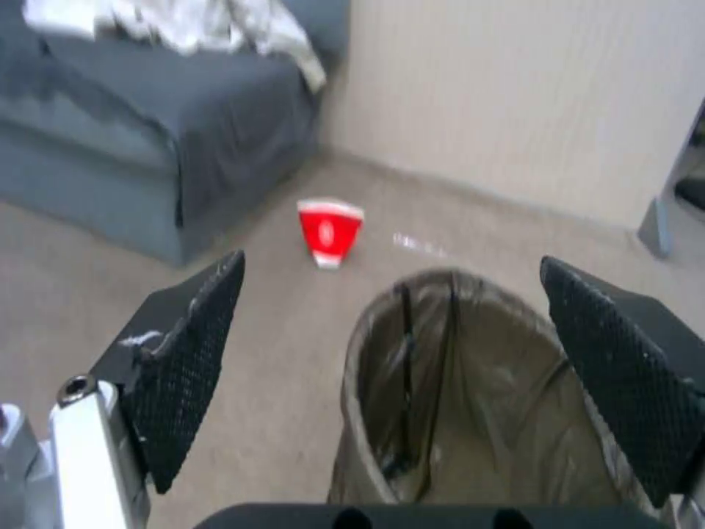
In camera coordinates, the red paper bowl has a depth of 839 mm.
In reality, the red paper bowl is 126 mm wide.
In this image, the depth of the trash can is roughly 434 mm.
